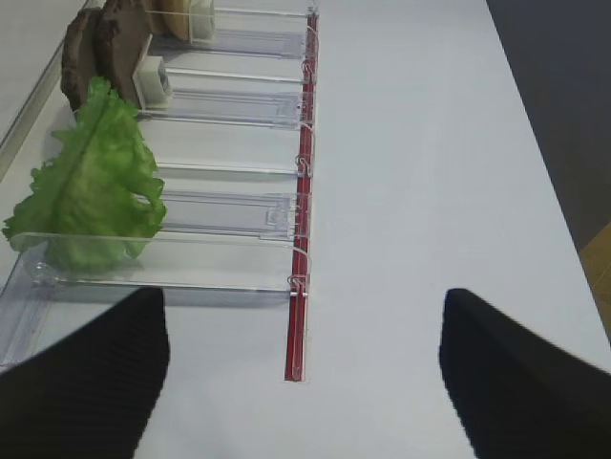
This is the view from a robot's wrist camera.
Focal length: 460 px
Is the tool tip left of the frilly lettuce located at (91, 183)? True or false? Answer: False
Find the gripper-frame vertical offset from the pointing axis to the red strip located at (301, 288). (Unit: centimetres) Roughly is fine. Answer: down 9
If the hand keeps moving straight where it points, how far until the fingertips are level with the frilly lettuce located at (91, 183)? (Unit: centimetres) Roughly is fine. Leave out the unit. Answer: 17
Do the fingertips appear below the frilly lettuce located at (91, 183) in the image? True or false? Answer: True
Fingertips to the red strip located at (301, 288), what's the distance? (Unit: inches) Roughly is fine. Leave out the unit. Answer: 8
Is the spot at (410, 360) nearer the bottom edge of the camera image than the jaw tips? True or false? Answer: True
